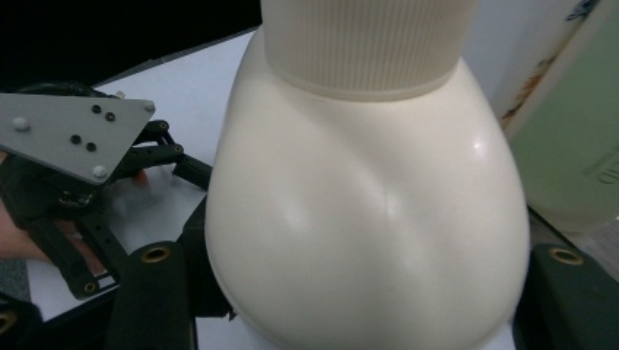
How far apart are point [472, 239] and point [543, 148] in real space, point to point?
14.0 cm.
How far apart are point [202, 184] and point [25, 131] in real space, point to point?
13.5 cm.
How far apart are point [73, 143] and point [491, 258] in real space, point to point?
18.4 cm.
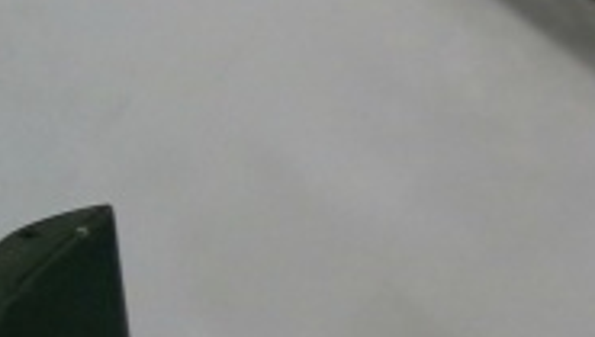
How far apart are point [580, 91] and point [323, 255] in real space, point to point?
8.7 cm.
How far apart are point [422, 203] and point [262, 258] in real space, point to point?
4.3 cm.
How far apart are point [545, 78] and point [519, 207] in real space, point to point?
4.3 cm.
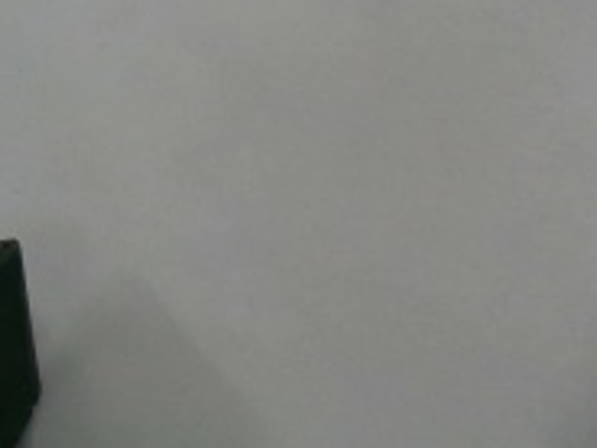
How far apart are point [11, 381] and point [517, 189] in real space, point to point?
7.6 cm.
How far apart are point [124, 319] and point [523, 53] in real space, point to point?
7.9 cm.
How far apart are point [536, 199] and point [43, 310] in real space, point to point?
7.5 cm.
